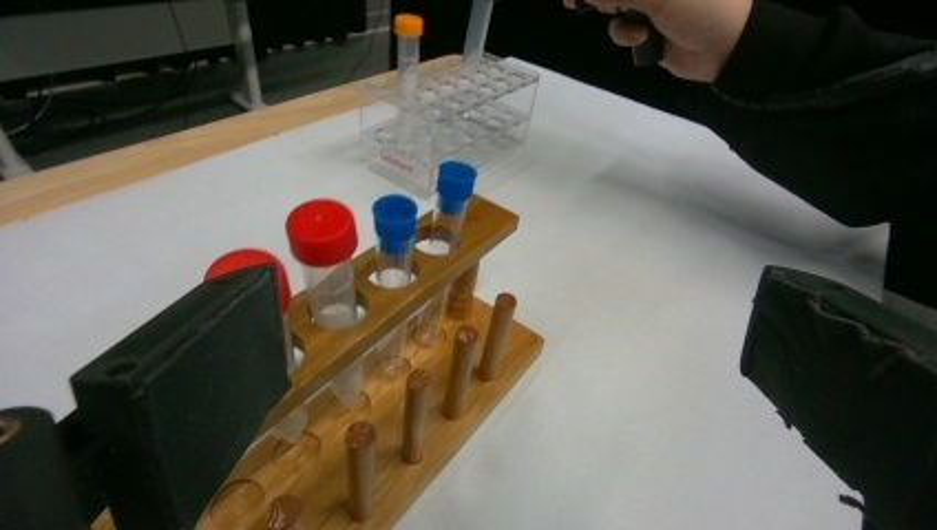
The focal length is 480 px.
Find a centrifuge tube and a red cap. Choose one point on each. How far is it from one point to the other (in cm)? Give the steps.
Centrifuge tube: at (456, 177), depth ≈ 19.8 cm
Red cap: at (321, 221), depth ≈ 14.7 cm
Offset across the image ≈ 4.6 cm
Depth offset = 19.8 - 14.7 = 5.1 cm
Total distance = √(offset across the image² + depth offset²) = √(4.6² + 5.1²) = 6.9 cm
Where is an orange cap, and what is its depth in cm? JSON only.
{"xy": [407, 27], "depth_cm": 36.9}
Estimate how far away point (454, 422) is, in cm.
23.1
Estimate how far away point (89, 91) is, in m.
1.785
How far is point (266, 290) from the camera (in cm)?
7.5
